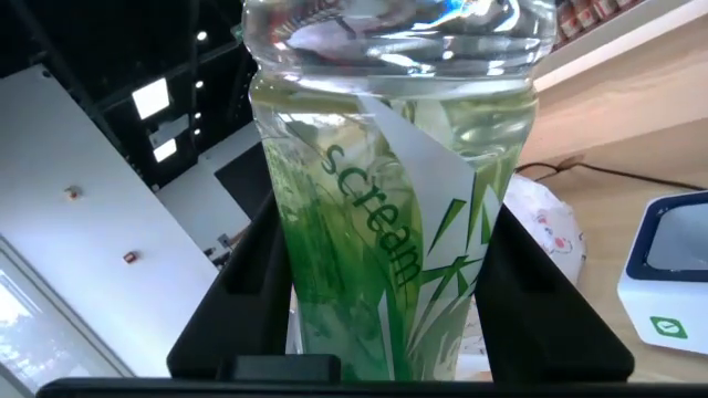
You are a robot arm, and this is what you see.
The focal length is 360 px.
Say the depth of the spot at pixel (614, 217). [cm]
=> 49.3 centimeters
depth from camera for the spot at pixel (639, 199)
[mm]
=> 490 millimeters
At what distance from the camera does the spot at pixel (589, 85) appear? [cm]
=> 58.2 centimeters
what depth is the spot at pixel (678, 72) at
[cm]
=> 48.1 centimeters
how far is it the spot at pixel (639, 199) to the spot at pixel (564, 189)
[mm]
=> 133 millimeters
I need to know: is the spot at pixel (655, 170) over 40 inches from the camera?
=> no
